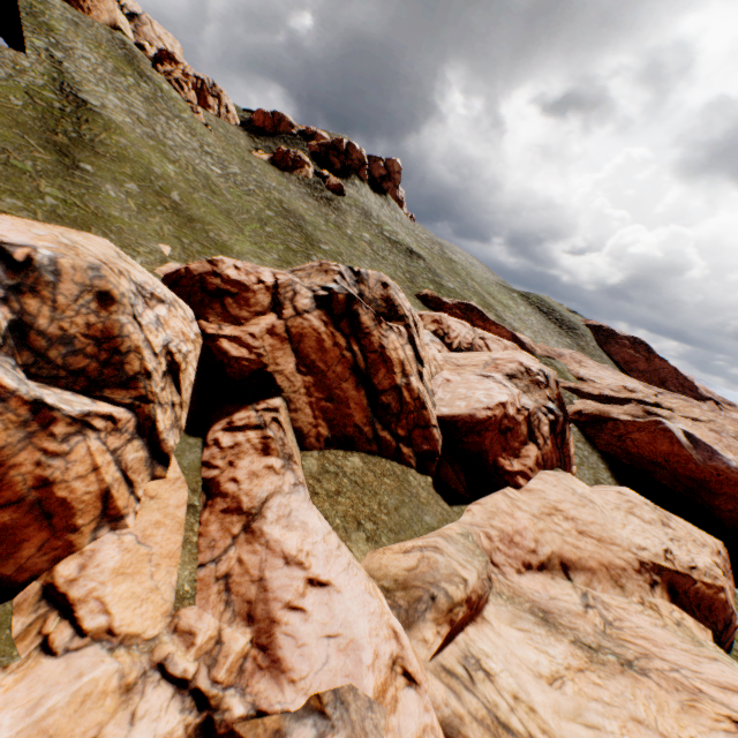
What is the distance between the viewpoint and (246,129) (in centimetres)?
6250

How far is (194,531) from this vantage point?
492 inches

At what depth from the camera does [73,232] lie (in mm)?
13281

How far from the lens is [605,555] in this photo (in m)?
19.7

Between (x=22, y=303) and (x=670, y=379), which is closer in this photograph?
(x=22, y=303)

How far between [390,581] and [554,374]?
23789 millimetres

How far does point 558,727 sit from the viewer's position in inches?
433

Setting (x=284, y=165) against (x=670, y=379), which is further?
(x=670, y=379)

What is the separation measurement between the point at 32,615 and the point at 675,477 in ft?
151

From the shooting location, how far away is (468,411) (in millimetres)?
22297

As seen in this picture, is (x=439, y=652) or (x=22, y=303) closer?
(x=22, y=303)

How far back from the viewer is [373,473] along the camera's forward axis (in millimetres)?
18406

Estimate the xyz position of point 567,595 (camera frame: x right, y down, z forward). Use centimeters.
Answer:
(900, 1025, 1669)

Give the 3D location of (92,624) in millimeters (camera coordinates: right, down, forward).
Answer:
(-6841, 6327, 9141)

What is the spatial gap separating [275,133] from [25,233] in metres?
64.9

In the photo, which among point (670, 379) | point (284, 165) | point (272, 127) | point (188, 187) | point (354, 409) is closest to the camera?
point (354, 409)

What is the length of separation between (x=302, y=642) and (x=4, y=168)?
28.8 meters

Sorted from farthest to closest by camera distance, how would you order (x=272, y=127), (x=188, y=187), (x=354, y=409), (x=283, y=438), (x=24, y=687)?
(x=272, y=127) → (x=188, y=187) → (x=354, y=409) → (x=283, y=438) → (x=24, y=687)

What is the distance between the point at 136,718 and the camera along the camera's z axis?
8.15 meters

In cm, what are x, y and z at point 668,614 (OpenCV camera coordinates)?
(1460, 1195, 1800)

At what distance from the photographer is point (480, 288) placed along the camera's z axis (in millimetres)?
64875

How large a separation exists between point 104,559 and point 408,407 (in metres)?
14.7

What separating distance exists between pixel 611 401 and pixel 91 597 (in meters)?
50.1
